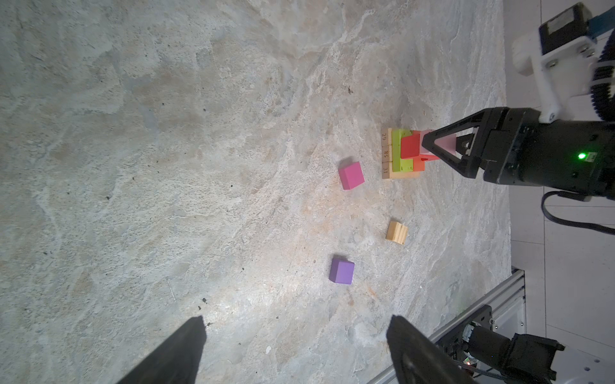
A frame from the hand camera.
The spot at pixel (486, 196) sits 51.4 cm from the camera.
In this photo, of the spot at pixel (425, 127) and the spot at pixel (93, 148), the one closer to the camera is the spot at pixel (93, 148).
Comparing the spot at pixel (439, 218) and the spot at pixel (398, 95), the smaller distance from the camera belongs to the spot at pixel (398, 95).
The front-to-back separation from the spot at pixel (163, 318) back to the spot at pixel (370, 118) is 11.9 cm.
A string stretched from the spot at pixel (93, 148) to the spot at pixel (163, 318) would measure 16.3 cm.
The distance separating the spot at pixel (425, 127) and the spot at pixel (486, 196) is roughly 26.9 cm.
